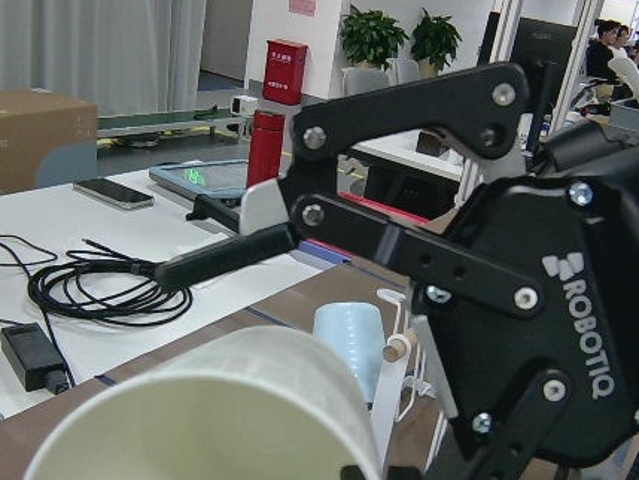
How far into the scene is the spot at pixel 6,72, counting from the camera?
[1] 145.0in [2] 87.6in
1
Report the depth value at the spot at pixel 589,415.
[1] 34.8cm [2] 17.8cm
2
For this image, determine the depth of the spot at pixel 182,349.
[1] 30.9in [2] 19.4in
1
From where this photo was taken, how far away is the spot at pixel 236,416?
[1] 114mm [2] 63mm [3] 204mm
3
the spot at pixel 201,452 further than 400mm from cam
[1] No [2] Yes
1
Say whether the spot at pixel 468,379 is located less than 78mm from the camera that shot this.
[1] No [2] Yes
1
